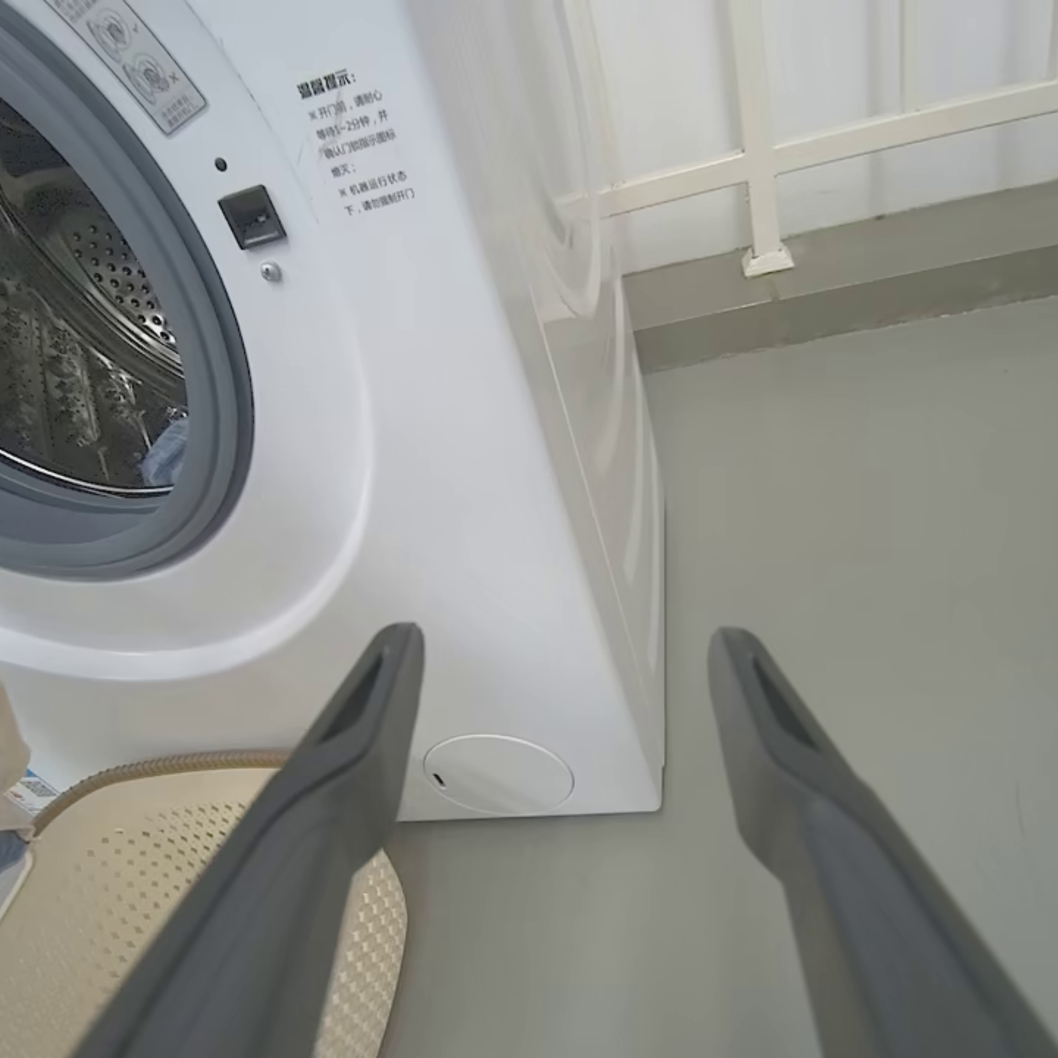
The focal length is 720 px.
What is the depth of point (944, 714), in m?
0.533
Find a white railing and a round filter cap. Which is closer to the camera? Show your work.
White railing: pixel (936, 122), depth: about 92.1 cm
Round filter cap: pixel (497, 770), depth: about 51.0 cm
Depths: 51.0 < 92.1
Closer to the camera: round filter cap
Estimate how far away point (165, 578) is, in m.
0.447
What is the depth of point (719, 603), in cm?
68.8
